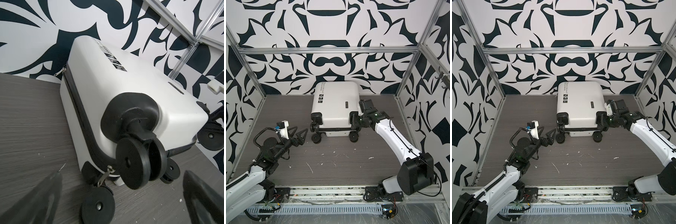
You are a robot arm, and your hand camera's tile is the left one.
- hand lateral shift for the black zipper track at (76, 108): 9.5 cm left
- viewer distance to the black zipper track at (76, 108): 28.8 cm
